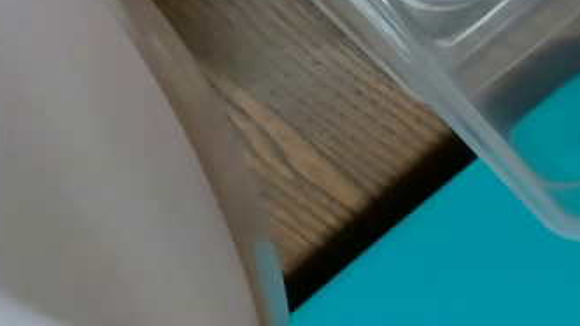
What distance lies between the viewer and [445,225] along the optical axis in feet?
0.82

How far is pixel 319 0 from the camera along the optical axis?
0.641 ft

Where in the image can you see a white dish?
(74,214)

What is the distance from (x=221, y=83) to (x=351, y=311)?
0.13 metres

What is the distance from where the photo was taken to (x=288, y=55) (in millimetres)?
203

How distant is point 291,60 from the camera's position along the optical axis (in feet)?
0.67

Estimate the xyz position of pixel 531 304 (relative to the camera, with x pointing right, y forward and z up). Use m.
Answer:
(0.121, 0.282, -0.071)

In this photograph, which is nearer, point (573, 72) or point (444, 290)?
point (573, 72)

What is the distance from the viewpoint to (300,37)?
20.1 centimetres

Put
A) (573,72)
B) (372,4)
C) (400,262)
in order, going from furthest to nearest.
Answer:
(400,262)
(573,72)
(372,4)

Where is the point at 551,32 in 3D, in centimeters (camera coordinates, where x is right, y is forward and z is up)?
(9.8, 21.4, 4.9)

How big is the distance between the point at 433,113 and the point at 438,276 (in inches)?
3.30

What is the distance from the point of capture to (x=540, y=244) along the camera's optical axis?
26.4 cm

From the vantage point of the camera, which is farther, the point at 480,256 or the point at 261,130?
the point at 480,256

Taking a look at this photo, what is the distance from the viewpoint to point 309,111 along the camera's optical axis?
0.21 m

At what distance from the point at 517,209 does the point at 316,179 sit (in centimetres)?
9.3

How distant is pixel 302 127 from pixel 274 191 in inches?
1.20

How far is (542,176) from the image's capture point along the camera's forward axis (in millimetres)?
242
